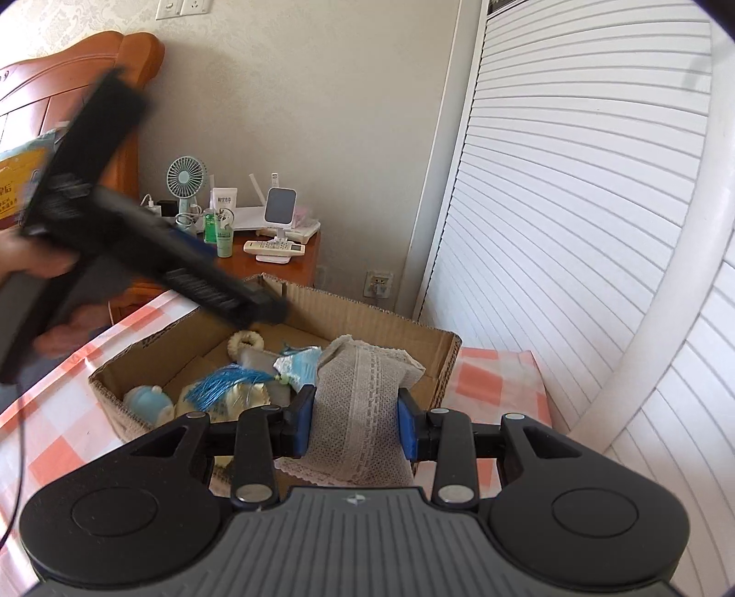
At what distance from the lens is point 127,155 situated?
65.5cm

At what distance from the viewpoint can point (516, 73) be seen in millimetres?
502

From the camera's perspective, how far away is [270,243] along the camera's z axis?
0.733 m

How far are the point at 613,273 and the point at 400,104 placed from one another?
2.404 ft

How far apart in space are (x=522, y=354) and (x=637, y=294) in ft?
0.721

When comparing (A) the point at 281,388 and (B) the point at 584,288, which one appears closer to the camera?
(A) the point at 281,388

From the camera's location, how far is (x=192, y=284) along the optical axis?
15.5 cm

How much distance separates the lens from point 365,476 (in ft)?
0.379

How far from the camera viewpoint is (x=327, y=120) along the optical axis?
0.814 meters

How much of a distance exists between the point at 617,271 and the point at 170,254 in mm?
413

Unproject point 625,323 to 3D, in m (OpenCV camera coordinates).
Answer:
(0.289, 0.009, 0.284)

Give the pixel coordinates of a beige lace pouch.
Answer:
[363, 404]

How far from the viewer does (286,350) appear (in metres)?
0.377

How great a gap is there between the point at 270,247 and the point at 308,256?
0.301ft

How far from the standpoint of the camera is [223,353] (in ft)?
1.189

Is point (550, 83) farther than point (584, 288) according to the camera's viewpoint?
Yes

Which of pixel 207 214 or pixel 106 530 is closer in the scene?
pixel 106 530

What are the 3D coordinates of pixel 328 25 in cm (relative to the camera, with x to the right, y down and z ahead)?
(-7.3, -76.2, 65.9)
